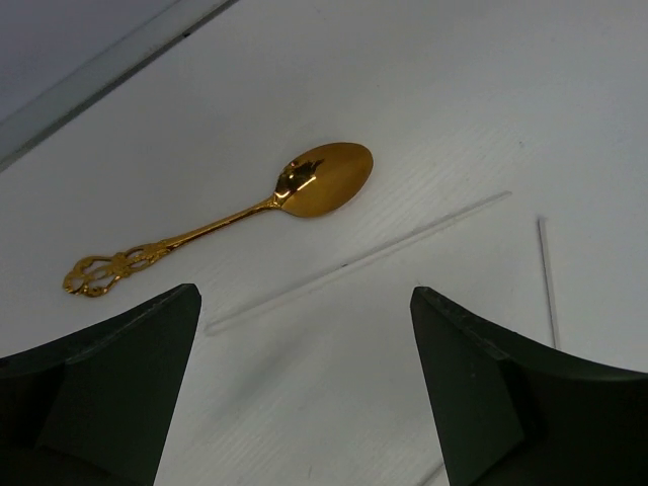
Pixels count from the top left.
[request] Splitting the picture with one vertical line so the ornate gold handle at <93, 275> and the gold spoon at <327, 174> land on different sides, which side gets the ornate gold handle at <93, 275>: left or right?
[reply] Left
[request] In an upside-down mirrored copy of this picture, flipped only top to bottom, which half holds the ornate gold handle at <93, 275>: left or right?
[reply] Left
